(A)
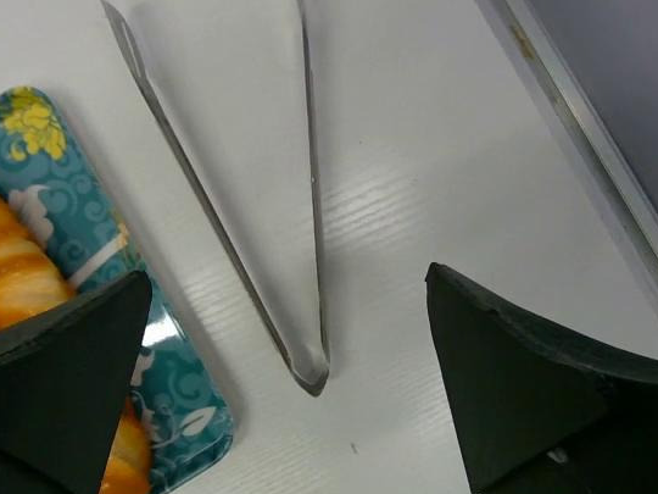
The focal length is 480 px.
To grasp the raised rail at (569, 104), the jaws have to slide right.
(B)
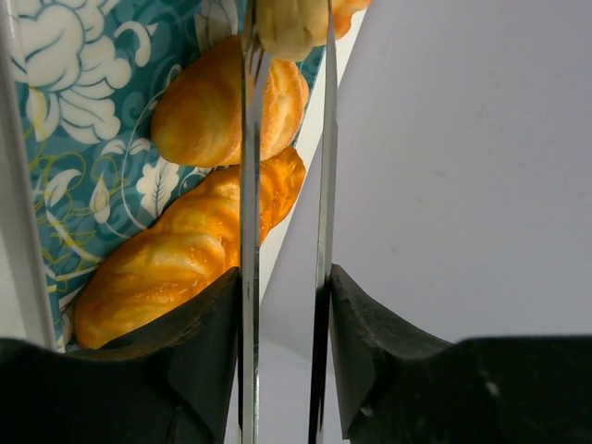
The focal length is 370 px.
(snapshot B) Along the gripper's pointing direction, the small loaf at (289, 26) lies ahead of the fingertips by 0.080 m.
